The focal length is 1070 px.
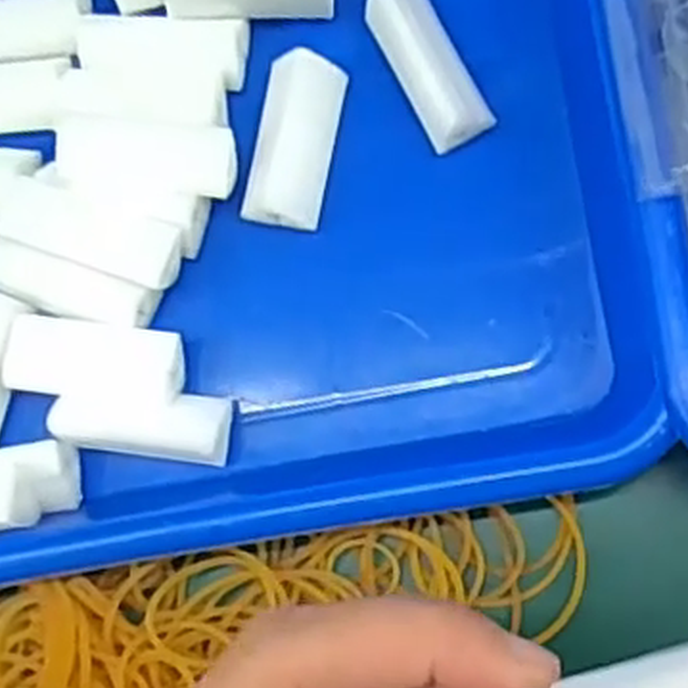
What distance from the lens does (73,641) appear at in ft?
0.905

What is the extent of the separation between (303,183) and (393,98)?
0.117ft

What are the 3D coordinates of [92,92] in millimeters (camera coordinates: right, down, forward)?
(-67, -67, 307)

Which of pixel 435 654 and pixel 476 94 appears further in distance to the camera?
pixel 476 94

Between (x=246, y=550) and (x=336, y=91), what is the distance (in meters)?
0.127

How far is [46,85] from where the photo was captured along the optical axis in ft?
1.011

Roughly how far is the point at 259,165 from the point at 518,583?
0.133 meters

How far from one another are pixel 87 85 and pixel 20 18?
3.0 cm

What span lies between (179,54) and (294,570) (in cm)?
14.4

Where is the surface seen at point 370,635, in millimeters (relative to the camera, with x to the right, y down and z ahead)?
(4, 47, 169)

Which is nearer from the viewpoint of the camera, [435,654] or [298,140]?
[435,654]

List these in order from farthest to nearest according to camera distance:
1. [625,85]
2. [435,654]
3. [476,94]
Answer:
[476,94], [625,85], [435,654]

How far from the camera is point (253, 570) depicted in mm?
283

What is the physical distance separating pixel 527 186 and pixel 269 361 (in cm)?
8.6

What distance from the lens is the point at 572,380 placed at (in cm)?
28.3

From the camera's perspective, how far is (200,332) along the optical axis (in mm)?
303

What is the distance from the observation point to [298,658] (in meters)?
0.171

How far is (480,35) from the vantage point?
311 millimetres

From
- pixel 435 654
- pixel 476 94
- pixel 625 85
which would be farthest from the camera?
pixel 476 94

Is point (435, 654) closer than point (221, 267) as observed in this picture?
Yes

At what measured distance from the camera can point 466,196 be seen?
0.987ft

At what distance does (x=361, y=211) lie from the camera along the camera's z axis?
30.2cm

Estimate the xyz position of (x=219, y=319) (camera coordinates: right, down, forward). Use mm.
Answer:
(-34, -6, 302)
